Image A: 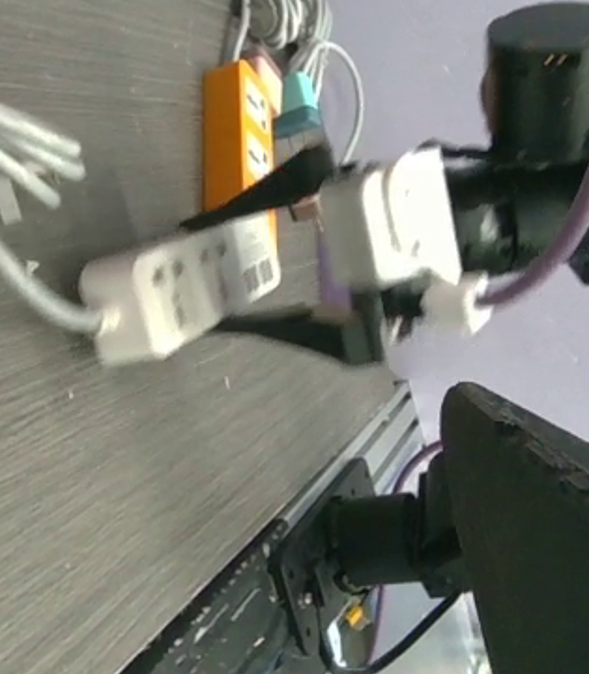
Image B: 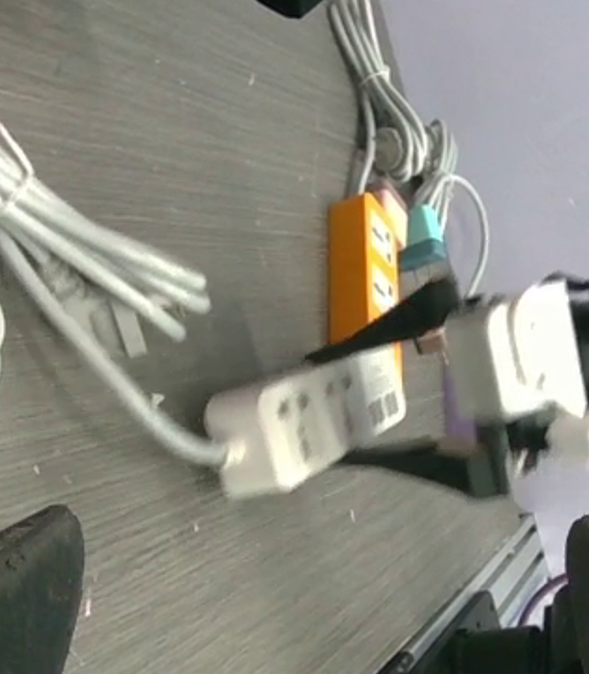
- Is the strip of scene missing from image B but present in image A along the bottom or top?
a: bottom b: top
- a
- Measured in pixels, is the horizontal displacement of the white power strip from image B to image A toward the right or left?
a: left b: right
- a
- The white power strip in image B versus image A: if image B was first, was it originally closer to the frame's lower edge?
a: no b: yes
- b
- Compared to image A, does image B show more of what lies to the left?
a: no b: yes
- b
